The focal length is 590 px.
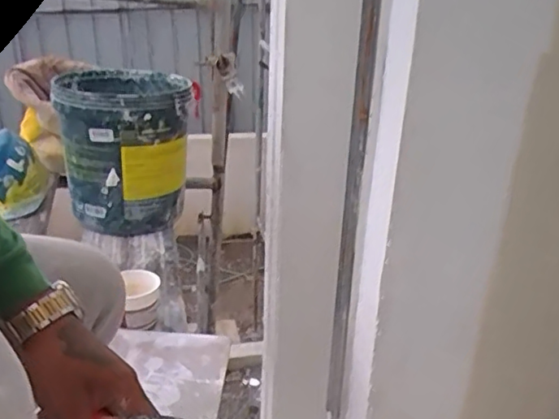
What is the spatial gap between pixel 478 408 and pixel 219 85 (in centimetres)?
114.9

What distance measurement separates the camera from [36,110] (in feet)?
5.010

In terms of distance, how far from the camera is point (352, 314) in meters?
1.010

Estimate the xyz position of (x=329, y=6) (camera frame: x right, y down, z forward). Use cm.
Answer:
(12.1, -49.4, 142.2)

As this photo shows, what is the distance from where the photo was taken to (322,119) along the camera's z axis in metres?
1.569

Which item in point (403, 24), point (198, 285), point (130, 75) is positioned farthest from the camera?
point (198, 285)

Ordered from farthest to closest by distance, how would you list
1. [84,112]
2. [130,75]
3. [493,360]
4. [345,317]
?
[130,75], [493,360], [84,112], [345,317]

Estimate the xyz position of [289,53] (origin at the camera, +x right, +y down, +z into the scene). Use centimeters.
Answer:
(2.7, -41.8, 156.5)

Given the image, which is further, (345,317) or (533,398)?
(533,398)

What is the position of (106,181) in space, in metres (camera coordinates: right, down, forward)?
(-0.378, -0.061, 1.277)

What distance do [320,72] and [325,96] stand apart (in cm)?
6.3

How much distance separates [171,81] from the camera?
1.450 meters

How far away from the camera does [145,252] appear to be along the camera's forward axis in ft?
4.247

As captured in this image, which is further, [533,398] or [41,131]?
[41,131]

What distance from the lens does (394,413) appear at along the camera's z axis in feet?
3.602

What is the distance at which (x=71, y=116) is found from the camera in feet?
4.025

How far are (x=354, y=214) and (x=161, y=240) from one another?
53.3 cm

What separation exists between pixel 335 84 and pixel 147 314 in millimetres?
786

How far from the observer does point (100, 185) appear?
4.207ft

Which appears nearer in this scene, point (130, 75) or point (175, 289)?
point (175, 289)

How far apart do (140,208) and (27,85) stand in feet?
1.667

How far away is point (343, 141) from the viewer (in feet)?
5.085

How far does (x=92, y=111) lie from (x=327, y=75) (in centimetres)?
61.3
